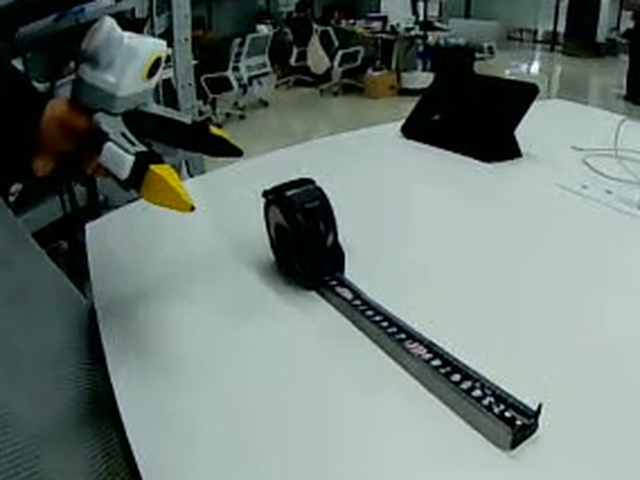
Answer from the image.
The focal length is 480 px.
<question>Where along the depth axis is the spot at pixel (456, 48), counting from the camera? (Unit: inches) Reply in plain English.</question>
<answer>Relative to the camera, the spot at pixel (456, 48) sits at a depth of 200.3 in.</answer>
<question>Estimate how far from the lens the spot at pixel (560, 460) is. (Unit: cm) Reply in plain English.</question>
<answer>The camera sees the spot at pixel (560, 460) at a depth of 22.7 cm.</answer>
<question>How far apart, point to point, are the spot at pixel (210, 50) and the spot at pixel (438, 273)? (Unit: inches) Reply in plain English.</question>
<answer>The segment joining the spot at pixel (210, 50) and the spot at pixel (438, 273) has a length of 189.6 in.</answer>
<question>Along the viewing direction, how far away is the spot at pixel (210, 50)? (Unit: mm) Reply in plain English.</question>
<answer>The distance from the camera to the spot at pixel (210, 50) is 4612 mm.</answer>
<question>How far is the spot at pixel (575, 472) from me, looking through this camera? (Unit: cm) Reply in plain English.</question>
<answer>From the lens, the spot at pixel (575, 472) is about 21.8 cm away.</answer>
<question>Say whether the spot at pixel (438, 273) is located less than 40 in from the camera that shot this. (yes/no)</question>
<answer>yes</answer>
